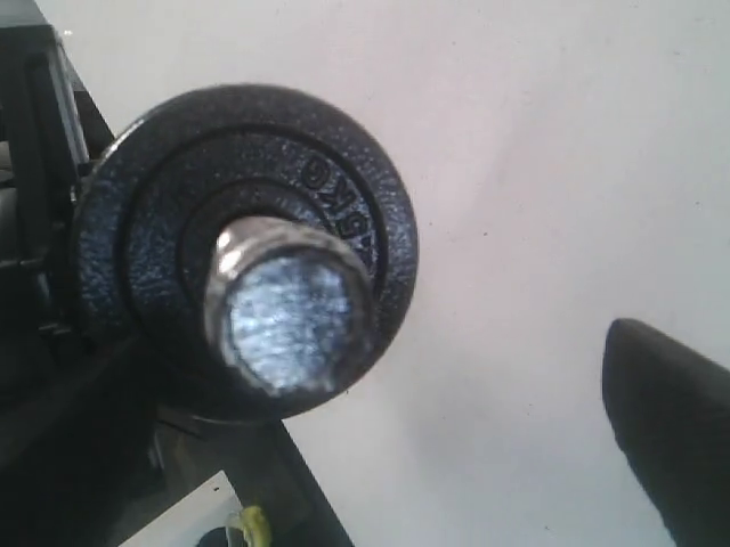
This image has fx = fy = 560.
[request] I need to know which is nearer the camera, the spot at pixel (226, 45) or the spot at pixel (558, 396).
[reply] spot at pixel (558, 396)
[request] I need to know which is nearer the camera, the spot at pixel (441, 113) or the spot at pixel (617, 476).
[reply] spot at pixel (617, 476)
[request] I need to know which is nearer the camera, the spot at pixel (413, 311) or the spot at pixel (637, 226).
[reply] spot at pixel (637, 226)
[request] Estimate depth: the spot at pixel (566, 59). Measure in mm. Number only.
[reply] 224
